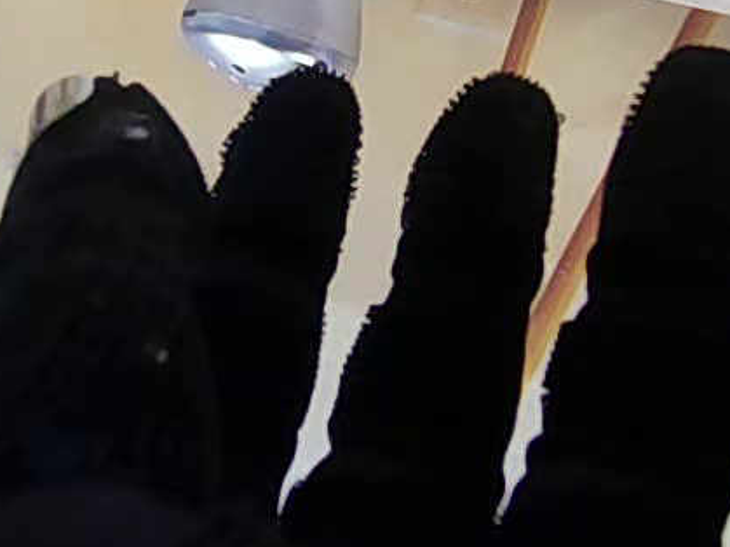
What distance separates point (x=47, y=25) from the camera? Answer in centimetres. 46.4 cm
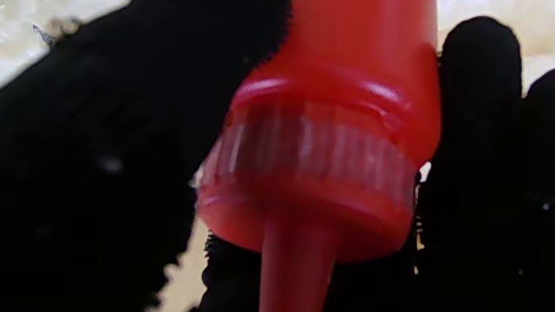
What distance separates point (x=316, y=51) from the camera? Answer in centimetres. 9.0 cm
